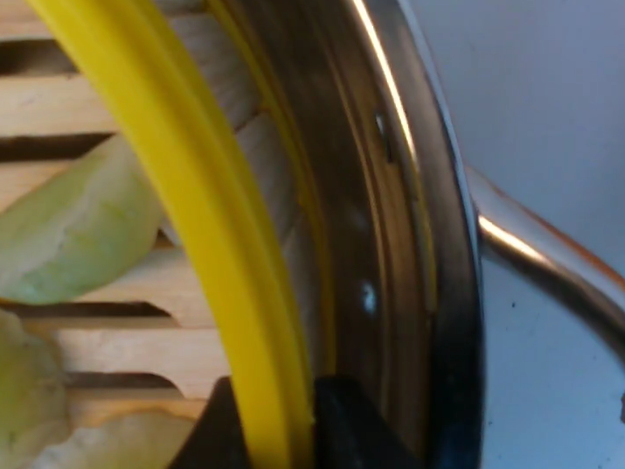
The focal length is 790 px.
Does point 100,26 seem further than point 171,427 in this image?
No

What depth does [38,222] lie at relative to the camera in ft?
0.377

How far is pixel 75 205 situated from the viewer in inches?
4.46

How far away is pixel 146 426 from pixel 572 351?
0.332ft

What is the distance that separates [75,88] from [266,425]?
59 millimetres

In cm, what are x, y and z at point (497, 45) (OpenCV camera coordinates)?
(3.9, -4.0, 17.1)

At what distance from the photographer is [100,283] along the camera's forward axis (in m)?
0.118

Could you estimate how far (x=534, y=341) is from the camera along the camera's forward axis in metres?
0.182

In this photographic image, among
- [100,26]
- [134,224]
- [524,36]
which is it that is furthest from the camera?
[524,36]

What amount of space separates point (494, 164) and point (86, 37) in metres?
0.119

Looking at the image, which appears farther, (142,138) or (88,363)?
(88,363)

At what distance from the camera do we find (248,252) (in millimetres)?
81

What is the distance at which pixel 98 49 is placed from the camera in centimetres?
7.4

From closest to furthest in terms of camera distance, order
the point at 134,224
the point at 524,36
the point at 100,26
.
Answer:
the point at 100,26 < the point at 134,224 < the point at 524,36

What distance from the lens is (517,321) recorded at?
0.181 metres

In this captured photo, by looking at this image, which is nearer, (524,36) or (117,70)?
(117,70)

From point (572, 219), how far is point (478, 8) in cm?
4.9

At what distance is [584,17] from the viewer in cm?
16.8

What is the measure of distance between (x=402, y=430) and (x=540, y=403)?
0.077 m

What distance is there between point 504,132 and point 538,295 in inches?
1.45

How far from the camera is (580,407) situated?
18.4 centimetres

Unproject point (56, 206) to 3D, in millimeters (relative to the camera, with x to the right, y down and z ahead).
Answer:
(-38, -4, 114)

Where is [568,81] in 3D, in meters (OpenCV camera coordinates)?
(0.054, -0.032, 0.171)
